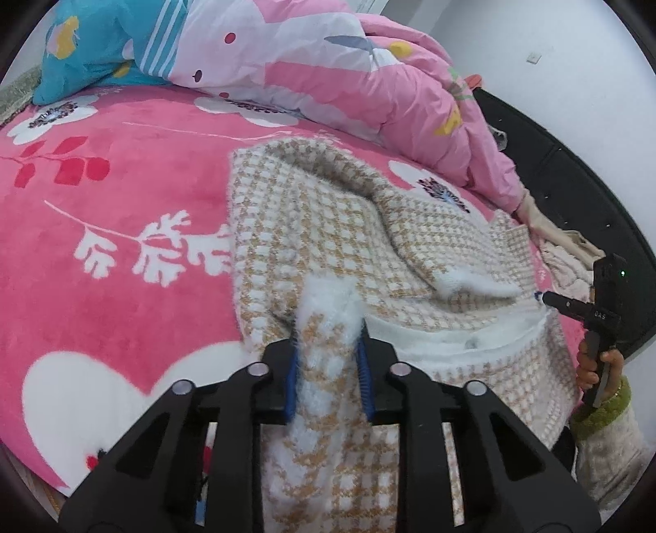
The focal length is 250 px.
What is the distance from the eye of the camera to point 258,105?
397 millimetres

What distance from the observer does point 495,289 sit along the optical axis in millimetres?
217

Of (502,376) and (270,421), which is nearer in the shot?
(270,421)

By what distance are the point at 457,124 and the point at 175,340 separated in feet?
1.953

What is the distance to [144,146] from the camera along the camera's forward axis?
203 millimetres

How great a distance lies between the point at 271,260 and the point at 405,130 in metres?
0.440

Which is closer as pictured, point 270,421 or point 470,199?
point 270,421

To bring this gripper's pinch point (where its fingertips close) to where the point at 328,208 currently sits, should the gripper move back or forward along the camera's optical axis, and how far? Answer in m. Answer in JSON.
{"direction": "forward", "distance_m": 0.040}

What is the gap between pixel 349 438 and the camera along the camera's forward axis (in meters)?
0.101

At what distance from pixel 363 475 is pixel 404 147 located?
0.539 m

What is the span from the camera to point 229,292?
5.87 inches

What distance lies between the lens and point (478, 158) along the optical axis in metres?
0.495

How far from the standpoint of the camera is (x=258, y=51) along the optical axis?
287 mm

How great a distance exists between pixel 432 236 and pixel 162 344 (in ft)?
0.749

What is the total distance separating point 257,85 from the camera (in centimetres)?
34.8

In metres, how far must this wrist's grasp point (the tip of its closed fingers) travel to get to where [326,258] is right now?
0.040

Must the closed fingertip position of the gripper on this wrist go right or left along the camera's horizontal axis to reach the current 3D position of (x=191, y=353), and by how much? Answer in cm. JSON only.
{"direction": "left", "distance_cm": 7.4}

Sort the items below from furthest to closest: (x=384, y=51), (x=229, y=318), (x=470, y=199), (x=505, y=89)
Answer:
(x=505, y=89)
(x=470, y=199)
(x=384, y=51)
(x=229, y=318)

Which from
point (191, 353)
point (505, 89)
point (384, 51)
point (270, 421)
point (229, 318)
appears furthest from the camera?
point (505, 89)

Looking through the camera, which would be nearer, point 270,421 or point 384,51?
point 270,421

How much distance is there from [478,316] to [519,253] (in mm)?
225

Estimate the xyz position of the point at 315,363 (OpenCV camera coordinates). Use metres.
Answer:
(-0.006, 0.040, 0.093)

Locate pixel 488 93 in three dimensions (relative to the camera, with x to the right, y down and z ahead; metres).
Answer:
(0.992, -1.044, 1.069)

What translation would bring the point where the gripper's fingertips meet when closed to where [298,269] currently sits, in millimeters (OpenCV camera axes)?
(-16, -30, 4)

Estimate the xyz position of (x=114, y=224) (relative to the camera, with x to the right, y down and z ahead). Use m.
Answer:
(-0.161, -0.027, 0.136)

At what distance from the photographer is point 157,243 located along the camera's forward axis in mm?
146

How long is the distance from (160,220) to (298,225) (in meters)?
0.110
